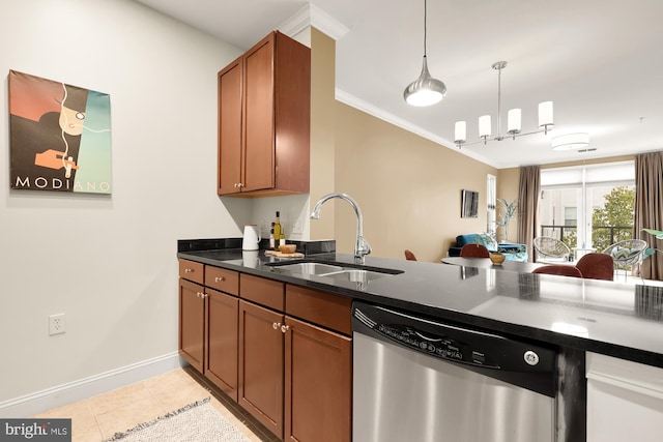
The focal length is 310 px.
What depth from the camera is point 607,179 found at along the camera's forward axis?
710cm

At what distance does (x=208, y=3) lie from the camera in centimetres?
223

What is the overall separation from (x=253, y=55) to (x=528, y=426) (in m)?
2.52

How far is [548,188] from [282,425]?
8878 mm

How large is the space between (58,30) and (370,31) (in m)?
2.14

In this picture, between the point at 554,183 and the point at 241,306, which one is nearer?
the point at 241,306

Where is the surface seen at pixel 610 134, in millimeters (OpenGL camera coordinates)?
(4844, 1510, -5375)

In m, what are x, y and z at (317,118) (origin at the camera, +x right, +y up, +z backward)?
(-0.11, 0.80, -2.40)

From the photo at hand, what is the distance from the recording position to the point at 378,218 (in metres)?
4.38

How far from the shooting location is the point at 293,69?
2221 mm

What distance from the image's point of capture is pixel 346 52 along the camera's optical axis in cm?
290

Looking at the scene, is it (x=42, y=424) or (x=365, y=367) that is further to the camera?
(x=42, y=424)

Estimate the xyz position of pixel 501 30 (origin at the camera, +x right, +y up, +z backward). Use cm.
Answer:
(140, 157, -255)

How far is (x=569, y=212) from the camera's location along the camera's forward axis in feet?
25.2

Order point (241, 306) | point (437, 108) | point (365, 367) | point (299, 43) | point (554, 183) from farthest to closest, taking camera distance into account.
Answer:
point (554, 183), point (437, 108), point (299, 43), point (241, 306), point (365, 367)

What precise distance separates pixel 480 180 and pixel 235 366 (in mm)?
7207

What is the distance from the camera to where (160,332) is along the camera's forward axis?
92.1 inches

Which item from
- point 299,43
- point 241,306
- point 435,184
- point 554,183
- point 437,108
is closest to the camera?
point 241,306

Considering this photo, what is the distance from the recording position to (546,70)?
3229 mm

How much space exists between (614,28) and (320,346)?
132 inches

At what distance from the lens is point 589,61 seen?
302 cm

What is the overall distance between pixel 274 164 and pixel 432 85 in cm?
126

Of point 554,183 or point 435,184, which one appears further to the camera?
point 554,183
